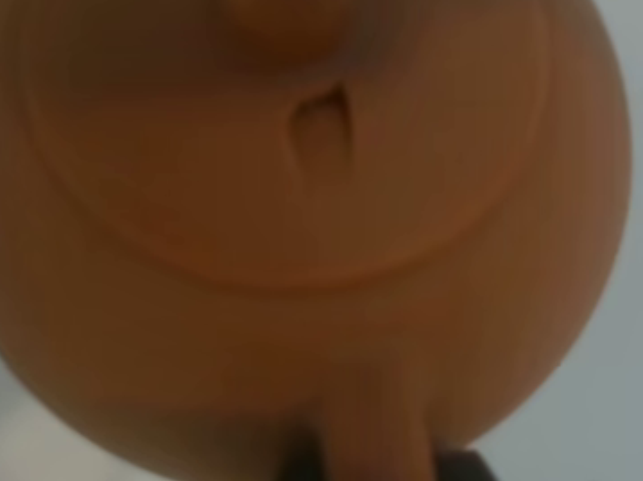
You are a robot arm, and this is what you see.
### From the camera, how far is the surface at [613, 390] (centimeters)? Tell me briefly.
The camera is 34.4 centimeters from the surface at [613, 390].

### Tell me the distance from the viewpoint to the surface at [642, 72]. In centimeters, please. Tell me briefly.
Maybe 33.8 centimeters.

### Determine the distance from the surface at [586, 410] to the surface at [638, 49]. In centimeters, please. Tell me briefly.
Approximately 11.4 centimeters.

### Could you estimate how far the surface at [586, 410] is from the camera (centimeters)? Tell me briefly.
Its depth is about 34.4 centimeters.

